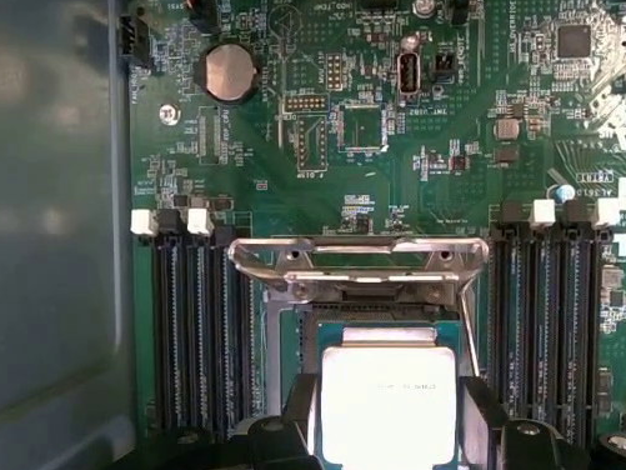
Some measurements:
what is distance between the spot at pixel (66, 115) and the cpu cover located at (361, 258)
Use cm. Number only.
10.8
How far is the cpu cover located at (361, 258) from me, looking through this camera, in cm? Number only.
17.9
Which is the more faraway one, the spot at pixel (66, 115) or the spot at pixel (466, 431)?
spot at pixel (66, 115)
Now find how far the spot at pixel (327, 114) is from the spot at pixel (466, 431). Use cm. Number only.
11.5
